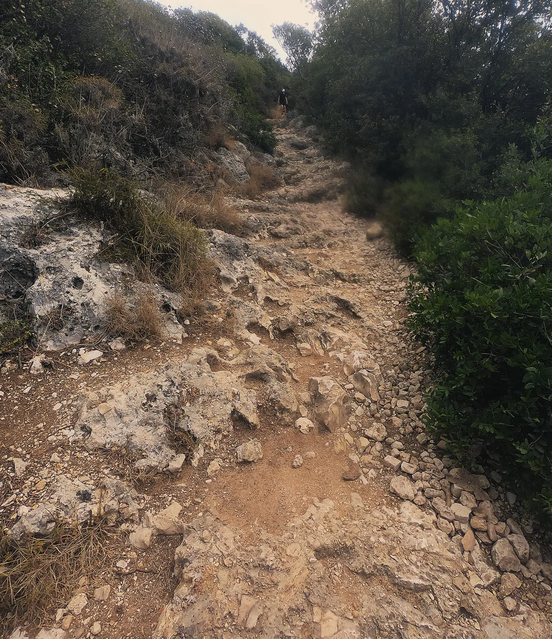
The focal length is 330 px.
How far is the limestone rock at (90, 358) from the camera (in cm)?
325.6
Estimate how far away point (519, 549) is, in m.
2.318
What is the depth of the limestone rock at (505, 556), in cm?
226.4
